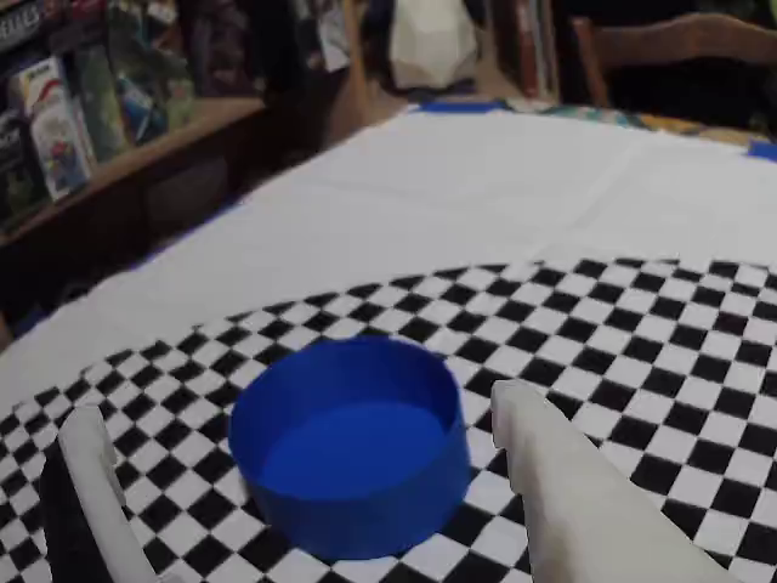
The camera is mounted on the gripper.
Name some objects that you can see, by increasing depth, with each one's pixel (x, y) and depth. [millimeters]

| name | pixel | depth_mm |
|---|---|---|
| blue round container | [355, 448] | 305 |
| checkered mat | [669, 368] | 322 |
| white tablecloth | [412, 192] | 548 |
| wooden chair | [687, 37] | 717 |
| book | [40, 91] | 730 |
| blue tape | [435, 107] | 750 |
| book | [22, 191] | 751 |
| book | [101, 107] | 879 |
| wooden shelf | [211, 115] | 1032 |
| book | [543, 33] | 1204 |
| white geometric vase | [434, 45] | 1250 |
| book | [528, 72] | 1251 |

